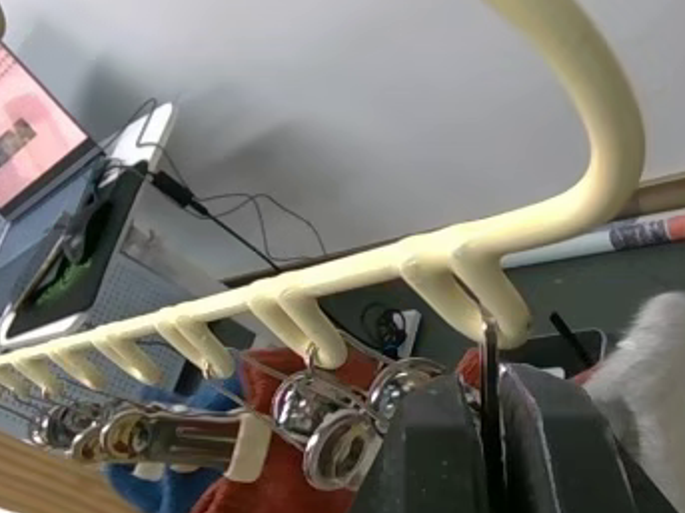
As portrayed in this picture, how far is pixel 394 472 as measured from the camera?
7.2 cm

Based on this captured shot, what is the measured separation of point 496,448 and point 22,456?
45.3 cm

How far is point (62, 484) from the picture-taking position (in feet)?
1.598

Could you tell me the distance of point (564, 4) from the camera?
0.258 ft

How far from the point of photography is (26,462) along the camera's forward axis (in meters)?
0.478

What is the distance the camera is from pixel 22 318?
1181 millimetres

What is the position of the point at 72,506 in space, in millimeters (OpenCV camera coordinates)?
(-167, 156, 491)

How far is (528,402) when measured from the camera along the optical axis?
83 mm

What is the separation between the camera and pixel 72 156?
1.350 meters

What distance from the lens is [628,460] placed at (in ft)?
0.238

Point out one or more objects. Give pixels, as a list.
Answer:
- laptop (46, 204)

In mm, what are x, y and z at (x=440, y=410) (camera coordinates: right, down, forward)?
(10, 16, 81)
